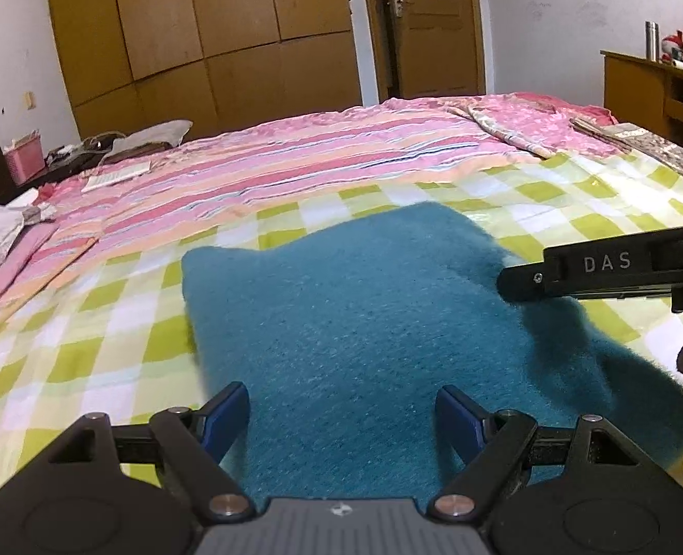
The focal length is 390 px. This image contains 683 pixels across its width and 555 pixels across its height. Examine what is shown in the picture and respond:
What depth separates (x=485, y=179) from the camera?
50.3cm

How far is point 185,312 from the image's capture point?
1.100 ft

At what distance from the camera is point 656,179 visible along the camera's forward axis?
1.568 ft

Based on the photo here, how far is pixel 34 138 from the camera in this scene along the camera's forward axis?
1064 millimetres

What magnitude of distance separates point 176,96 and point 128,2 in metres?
0.664

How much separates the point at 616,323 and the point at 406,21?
260.6cm

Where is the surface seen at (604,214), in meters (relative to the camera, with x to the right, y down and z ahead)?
(0.314, -0.080, 0.379)

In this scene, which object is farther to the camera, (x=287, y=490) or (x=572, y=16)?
(x=572, y=16)

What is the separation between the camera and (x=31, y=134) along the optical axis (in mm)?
1038

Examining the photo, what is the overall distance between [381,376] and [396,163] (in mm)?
518

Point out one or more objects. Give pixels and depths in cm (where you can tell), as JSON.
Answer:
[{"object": "teal fleece garment", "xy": [368, 335]}, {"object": "green-and-white checked sheet", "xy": [94, 325], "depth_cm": 33.5}, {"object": "pink striped blanket", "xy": [317, 159], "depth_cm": 67.8}]

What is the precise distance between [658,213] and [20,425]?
0.747 m

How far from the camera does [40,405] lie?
24.2 cm

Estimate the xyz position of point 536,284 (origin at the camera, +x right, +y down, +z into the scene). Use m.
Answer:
(0.094, 0.002, 0.169)

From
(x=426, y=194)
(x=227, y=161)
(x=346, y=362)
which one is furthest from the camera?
(x=227, y=161)

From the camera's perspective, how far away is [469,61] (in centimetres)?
251.6

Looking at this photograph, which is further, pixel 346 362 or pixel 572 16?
pixel 572 16

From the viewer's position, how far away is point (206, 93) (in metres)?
1.854
